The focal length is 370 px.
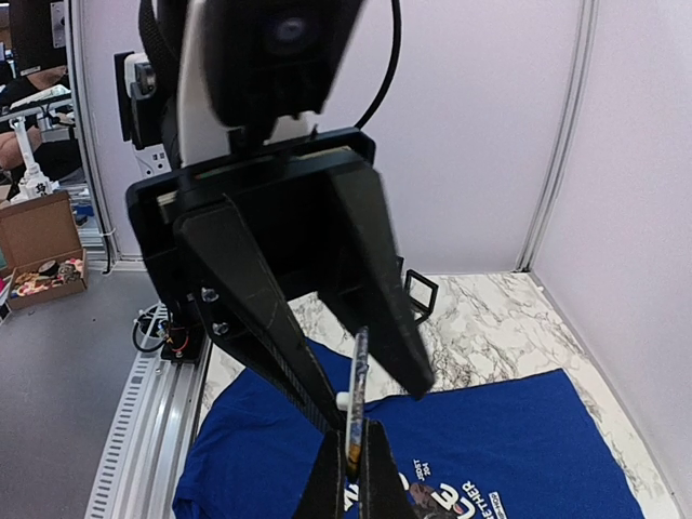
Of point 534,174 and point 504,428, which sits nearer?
point 504,428

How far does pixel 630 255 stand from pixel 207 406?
764mm

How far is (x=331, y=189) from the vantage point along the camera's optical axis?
0.128 m

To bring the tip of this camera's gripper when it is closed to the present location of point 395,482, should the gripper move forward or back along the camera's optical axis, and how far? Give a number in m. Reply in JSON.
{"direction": "back", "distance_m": 0.027}

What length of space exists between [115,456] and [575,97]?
3.518 ft

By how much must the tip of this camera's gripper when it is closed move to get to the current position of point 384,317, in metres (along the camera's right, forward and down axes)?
(0.014, 0.022, -0.033)

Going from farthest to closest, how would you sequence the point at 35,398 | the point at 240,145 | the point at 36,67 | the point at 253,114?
1. the point at 36,67
2. the point at 35,398
3. the point at 240,145
4. the point at 253,114

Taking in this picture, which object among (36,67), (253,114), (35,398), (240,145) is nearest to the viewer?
(253,114)

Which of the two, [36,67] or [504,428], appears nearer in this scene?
[504,428]

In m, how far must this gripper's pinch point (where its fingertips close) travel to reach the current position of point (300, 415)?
0.431

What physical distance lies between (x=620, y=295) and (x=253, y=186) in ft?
2.369

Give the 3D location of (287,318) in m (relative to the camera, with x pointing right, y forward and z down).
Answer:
(-0.014, 0.104, 0.017)

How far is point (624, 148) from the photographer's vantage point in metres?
0.540

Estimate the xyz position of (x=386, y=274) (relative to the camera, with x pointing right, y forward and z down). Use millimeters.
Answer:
(15, 115, 5)

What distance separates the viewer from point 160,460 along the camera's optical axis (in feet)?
1.345

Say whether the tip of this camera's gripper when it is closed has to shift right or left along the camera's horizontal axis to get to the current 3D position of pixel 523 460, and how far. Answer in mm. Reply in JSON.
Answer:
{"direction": "right", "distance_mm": 265}

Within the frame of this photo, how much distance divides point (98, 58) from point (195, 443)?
2.303 ft

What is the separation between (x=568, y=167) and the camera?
0.722m

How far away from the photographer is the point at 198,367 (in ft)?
1.829

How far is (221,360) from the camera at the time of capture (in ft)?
1.879

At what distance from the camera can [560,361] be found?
59.5cm

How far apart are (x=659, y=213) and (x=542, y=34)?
0.431 metres

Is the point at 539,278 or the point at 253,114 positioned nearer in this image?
the point at 253,114

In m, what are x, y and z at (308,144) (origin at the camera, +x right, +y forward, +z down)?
(-0.011, 0.143, -0.045)

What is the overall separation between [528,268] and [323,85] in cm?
93.5

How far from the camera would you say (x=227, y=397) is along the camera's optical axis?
50.4cm

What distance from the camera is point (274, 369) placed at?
125mm
